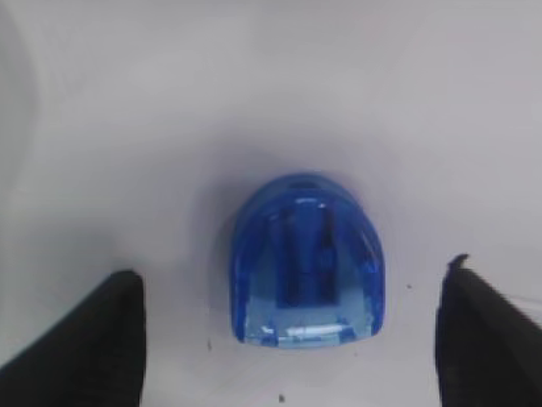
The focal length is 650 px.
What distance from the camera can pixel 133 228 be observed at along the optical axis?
0.527 feet

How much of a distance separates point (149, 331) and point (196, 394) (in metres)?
0.02

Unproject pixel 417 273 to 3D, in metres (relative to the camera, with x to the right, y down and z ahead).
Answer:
(0.037, 0.018, 0.166)

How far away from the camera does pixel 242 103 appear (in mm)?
153

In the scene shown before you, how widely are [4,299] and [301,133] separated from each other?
8.4 centimetres

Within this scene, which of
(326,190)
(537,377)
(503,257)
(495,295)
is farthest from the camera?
(503,257)

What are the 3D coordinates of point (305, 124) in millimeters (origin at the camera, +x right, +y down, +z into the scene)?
(8, -19, 155)

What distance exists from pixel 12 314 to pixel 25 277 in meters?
0.01

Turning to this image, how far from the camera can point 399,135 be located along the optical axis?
15.7cm

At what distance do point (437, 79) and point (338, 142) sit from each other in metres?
0.03

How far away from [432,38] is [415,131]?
0.02m

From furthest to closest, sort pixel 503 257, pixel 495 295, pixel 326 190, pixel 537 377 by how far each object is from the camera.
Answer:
pixel 503 257, pixel 326 190, pixel 495 295, pixel 537 377

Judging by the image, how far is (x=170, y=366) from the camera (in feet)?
0.56

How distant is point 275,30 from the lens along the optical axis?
0.489 ft

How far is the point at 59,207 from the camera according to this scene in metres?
0.16

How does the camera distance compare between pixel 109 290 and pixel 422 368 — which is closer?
pixel 109 290

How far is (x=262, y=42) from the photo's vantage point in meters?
0.15

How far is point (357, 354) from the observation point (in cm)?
17.1

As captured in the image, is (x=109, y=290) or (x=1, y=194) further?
(x=1, y=194)

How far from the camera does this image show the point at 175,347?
0.17 meters

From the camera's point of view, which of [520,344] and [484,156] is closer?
[520,344]

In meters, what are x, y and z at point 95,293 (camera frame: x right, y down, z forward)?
(-0.029, 0.014, 0.108)
